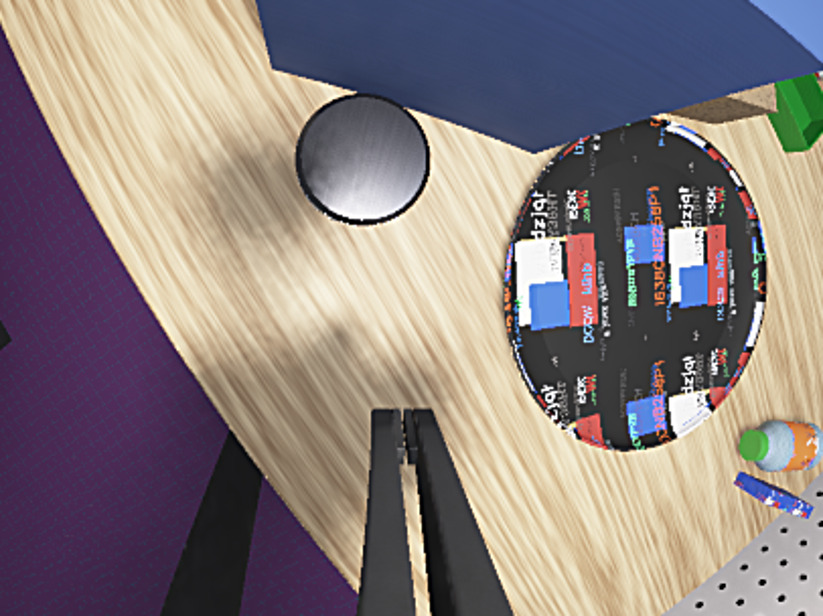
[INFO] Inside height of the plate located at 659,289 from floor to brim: 0.016m
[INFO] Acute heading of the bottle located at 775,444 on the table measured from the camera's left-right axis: 10 degrees
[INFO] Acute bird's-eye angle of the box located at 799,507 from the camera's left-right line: 24 degrees
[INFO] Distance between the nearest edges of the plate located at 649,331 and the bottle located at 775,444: 0.056m
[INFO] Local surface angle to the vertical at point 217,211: 90 degrees
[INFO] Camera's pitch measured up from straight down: 13 degrees
